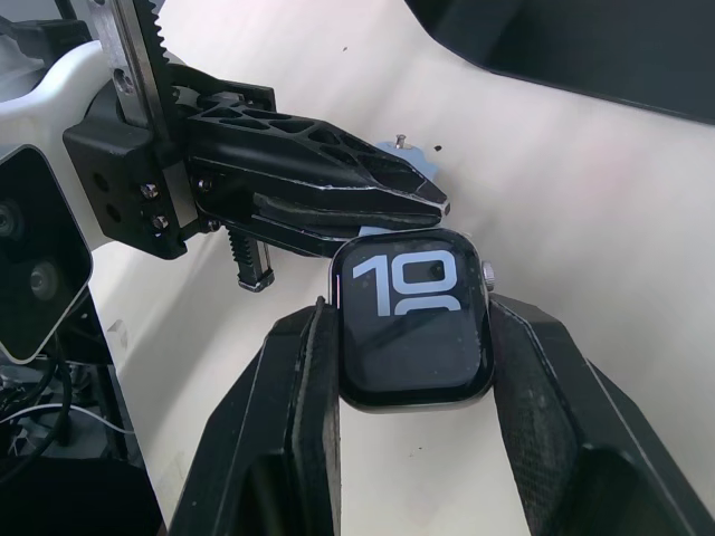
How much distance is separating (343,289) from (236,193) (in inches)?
1.75

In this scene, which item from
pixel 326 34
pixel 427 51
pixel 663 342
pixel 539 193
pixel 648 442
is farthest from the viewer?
pixel 326 34

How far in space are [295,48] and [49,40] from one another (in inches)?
7.99

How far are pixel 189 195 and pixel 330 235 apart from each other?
4.5cm

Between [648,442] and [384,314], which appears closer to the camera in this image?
[648,442]

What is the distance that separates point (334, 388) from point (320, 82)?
0.245m

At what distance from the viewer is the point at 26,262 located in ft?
0.347

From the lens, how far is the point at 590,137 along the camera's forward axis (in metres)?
0.152

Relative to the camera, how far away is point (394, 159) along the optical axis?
4.24 inches

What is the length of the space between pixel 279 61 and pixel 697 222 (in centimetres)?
28.4

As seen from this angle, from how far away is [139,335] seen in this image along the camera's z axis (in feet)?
1.010

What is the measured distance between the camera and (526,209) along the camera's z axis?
0.519 ft

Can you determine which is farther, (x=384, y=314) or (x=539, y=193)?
(x=539, y=193)

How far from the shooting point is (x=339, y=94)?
0.855ft

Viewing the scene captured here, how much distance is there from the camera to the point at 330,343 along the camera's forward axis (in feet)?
0.268

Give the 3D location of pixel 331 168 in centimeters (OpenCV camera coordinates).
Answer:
(-0.6, -2.2, 10.1)

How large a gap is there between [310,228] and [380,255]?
0.92 inches

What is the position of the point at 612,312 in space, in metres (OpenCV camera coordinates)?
(0.075, 0.014, 0.129)

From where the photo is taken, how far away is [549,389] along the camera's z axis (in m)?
0.064

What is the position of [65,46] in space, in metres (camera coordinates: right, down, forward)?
(-0.091, -0.068, 0.136)

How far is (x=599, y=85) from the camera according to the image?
0.501 ft

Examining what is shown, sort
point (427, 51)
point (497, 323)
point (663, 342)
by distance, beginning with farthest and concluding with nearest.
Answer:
1. point (427, 51)
2. point (663, 342)
3. point (497, 323)

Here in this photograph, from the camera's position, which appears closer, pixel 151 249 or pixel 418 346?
pixel 418 346
